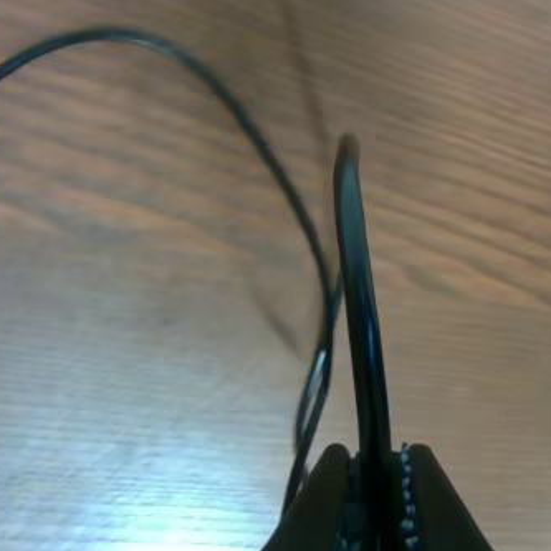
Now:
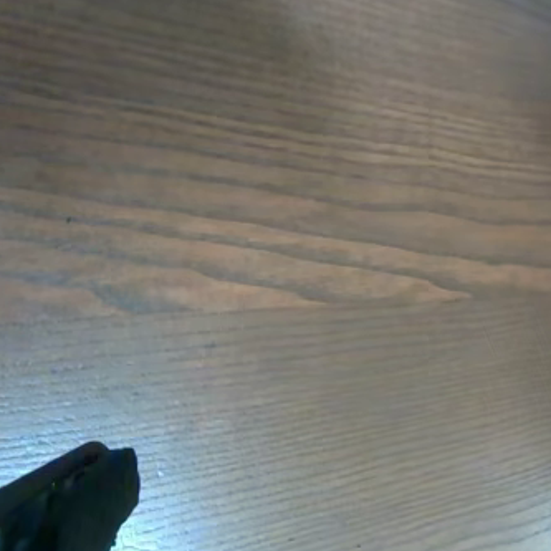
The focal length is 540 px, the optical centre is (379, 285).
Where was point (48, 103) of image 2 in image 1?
[401, 123]
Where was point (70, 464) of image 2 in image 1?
on the gripper
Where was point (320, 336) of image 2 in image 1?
[550, 338]
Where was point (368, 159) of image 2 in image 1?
out of view
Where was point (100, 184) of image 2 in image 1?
[422, 188]
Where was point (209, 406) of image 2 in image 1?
[463, 375]
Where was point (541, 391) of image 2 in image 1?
out of view
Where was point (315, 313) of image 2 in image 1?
[550, 318]
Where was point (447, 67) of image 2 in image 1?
out of view
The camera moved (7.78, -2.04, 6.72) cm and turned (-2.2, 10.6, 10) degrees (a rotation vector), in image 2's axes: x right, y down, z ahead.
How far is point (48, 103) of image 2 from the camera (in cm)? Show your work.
Match in image 1: (401, 123)
Lens distortion: small
Corrected for the turn = (401, 123) rotated by (2.2, -10.6, -10) degrees = (269, 105)
Shift in x = 269 - 48 = 221 px
Pixels from centre = 269 - 379 = -110 px
Depth = (focal length × move right - pixels from centre × move ahead) / shift = (540 × 7.78 - (-110) × 6.72) / 221 = (4201.2 - (-739.2)) / 221 = 4940.4 / 221 = 22.4 cm
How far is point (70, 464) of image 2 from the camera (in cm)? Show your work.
Match in image 1: it moves with the camera, so can't triangulate
Estimated depth ≈ 8.3 cm
